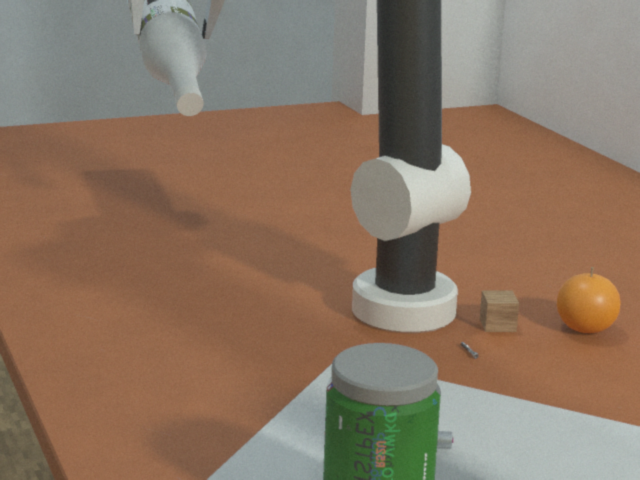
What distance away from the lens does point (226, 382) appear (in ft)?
3.987

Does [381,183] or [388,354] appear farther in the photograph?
[381,183]

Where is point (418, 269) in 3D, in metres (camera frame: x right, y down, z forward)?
(0.101, 0.030, 1.329)

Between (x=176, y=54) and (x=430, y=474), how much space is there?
70.9cm

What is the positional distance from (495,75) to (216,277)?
92.6 cm

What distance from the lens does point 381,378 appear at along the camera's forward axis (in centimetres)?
92.6

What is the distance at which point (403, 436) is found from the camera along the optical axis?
923mm

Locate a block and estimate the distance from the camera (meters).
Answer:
(499,311), 1.333 meters

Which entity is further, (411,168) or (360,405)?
(411,168)

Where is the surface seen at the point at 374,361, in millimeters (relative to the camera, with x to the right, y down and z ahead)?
(40, 89, 952)

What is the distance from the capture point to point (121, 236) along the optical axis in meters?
1.571

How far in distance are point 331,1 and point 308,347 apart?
7.541ft

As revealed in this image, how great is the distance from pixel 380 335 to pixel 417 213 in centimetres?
13.6

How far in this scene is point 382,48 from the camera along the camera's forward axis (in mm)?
1272

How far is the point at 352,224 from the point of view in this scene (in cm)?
163.7

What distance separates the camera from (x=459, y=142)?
2.005 meters

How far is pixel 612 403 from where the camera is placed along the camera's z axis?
3.936 feet
